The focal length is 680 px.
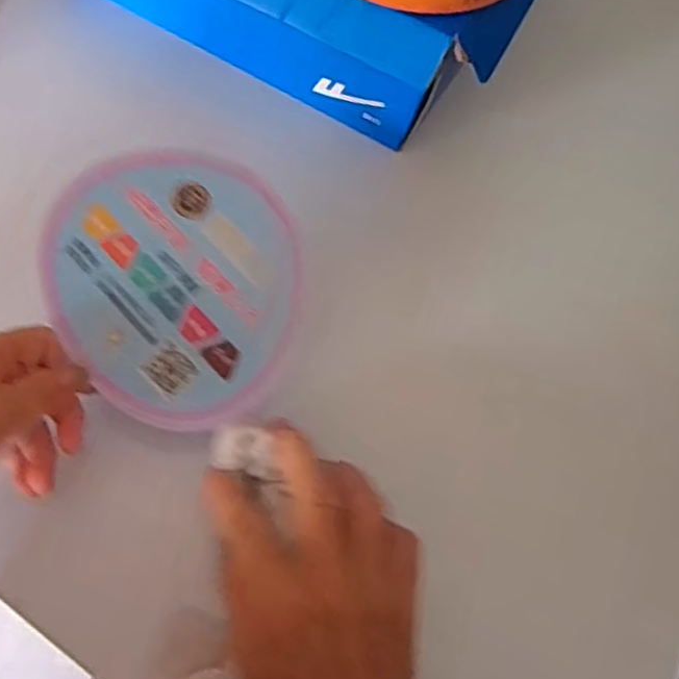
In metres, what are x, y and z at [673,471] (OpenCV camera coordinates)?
(0.177, 0.064, 0.475)

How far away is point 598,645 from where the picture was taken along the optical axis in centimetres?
44.2

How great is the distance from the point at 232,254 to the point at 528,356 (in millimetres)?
230

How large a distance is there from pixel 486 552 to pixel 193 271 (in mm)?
242

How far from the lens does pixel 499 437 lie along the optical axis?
50.8cm

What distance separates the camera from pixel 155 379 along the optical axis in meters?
0.372

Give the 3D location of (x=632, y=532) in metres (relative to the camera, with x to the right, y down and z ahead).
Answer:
(0.150, 0.097, 0.467)

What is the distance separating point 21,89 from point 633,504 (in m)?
0.497

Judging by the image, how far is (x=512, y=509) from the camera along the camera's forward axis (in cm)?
48.6

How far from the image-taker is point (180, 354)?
14.86 inches

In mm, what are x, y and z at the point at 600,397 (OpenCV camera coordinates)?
(152, 26, 504)

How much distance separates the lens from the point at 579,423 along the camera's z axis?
1.639 ft

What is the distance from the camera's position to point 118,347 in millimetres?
367

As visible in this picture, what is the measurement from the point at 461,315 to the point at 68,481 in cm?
30.0

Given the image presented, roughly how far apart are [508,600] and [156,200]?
30.3cm

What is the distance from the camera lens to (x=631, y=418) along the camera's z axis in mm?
493

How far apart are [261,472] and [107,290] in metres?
0.128

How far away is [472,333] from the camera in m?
0.534
